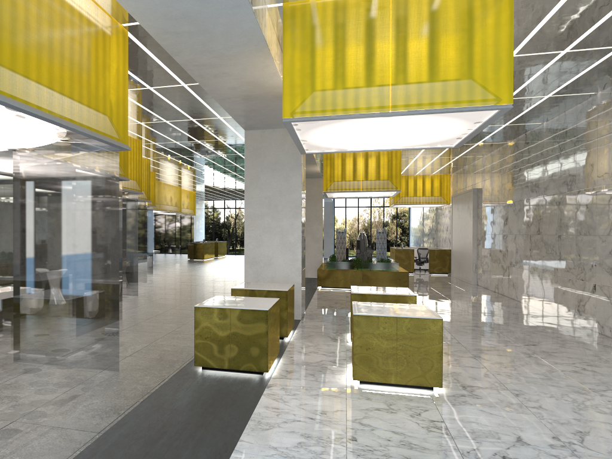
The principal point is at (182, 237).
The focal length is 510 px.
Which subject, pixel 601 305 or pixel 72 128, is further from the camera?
pixel 601 305

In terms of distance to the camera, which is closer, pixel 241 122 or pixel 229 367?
pixel 229 367

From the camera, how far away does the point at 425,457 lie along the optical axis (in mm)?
5530

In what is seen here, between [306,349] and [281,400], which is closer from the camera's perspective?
[281,400]

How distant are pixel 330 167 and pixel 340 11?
14.6 meters

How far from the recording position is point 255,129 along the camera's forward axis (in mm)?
14493

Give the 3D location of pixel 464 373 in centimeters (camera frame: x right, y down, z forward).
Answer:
(490, 236, 887)

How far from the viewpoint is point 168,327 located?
13.0m

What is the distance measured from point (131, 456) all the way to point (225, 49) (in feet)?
20.1

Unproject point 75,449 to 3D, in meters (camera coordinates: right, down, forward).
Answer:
(-1.20, 2.37, 5.69)

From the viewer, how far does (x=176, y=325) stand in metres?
13.3

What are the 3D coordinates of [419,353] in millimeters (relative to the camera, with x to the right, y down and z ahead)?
(3611, 1773, 7779)

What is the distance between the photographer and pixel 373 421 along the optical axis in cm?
659

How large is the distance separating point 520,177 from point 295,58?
14702mm

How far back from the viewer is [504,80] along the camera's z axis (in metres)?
6.88

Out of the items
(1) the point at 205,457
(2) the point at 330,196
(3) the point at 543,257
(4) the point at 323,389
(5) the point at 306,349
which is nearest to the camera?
(1) the point at 205,457

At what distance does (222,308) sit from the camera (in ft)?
28.6

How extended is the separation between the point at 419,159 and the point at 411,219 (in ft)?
86.5

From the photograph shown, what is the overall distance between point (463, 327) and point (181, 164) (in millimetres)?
16118

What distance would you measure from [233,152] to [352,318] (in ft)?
47.9

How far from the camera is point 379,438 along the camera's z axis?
6.04 meters

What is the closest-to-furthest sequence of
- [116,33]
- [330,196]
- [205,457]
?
[205,457], [116,33], [330,196]

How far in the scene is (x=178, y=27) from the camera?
7289 mm
